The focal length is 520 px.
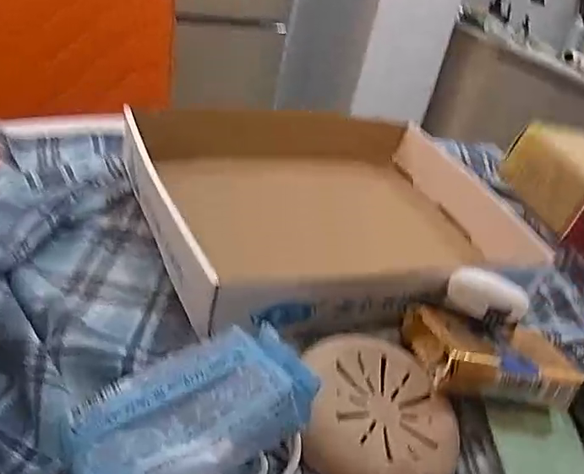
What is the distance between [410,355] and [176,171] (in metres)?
0.200

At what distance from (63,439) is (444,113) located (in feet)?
5.047

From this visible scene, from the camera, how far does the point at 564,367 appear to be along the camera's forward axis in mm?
233

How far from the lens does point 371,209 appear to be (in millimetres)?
376

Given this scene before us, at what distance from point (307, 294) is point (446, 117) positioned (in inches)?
56.03

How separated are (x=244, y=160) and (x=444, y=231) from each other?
158mm

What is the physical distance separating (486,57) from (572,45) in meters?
0.781

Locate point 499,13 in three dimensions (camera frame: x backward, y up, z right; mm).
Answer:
(-1718, 878, 783)

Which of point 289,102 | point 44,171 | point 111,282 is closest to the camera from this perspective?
point 111,282

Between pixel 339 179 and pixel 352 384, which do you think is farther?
pixel 339 179

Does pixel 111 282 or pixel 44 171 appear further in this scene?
pixel 44 171

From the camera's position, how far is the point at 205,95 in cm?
110.5

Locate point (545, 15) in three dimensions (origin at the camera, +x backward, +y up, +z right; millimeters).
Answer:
(-1822, 968, 1042)

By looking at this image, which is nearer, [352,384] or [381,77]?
[352,384]

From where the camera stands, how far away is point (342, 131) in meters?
0.412

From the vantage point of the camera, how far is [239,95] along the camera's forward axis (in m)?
1.134

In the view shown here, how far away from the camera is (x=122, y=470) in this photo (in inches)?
5.13

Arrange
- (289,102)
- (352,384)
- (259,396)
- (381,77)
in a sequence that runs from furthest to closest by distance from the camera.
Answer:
(289,102), (381,77), (352,384), (259,396)

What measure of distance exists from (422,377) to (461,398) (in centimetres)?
2.9

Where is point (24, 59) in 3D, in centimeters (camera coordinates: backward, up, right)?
(-55.0, 23.6, -30.7)

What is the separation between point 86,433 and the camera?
0.458 feet

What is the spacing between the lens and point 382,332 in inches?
10.37

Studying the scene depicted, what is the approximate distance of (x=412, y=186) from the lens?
1.414ft
